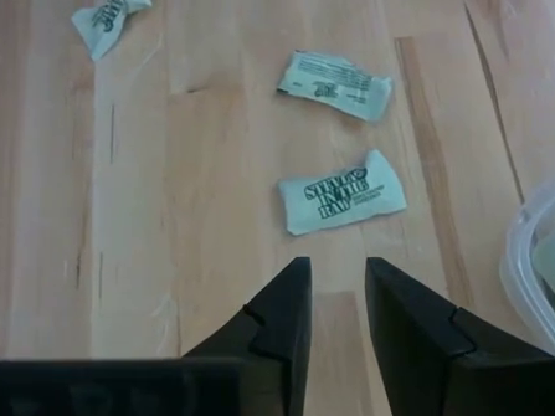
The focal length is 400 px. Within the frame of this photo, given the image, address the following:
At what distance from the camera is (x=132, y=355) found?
202mm

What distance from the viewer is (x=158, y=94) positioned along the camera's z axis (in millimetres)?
239

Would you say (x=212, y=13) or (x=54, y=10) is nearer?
(x=212, y=13)

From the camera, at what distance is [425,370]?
0.223ft

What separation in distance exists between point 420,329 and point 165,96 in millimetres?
209

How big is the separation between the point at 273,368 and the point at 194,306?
0.522 feet

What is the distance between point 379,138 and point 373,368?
0.114m

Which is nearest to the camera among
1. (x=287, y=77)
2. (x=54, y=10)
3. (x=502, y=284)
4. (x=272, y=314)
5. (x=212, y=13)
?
(x=272, y=314)

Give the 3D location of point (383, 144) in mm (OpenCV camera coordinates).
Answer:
(55, -33, 209)

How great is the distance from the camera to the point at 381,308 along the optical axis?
8.9 centimetres

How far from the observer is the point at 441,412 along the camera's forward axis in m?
0.062

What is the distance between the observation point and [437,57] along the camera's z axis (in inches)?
8.52

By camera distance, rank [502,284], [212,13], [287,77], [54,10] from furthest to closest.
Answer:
[54,10], [212,13], [287,77], [502,284]

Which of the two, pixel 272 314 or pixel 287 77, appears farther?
pixel 287 77

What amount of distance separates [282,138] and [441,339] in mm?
168

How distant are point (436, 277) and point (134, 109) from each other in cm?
18.8

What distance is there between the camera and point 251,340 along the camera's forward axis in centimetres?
6.4

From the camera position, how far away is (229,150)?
22.2 cm

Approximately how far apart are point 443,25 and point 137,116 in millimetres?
181

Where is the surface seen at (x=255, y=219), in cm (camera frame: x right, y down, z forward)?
(-1.1, 0.6, 20.9)

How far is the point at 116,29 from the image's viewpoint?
0.814ft

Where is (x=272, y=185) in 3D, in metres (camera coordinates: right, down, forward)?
(-0.002, -0.012, 0.213)
